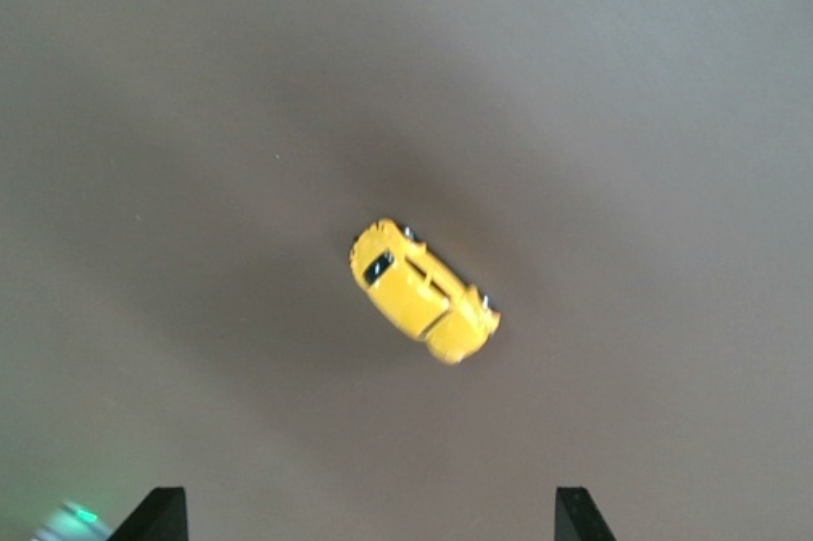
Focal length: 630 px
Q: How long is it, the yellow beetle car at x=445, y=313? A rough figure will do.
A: Maybe 0.10 m.
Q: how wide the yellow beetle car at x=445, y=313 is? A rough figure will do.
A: roughly 0.05 m
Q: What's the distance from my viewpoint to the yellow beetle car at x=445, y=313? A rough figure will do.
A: 0.39 m or so.
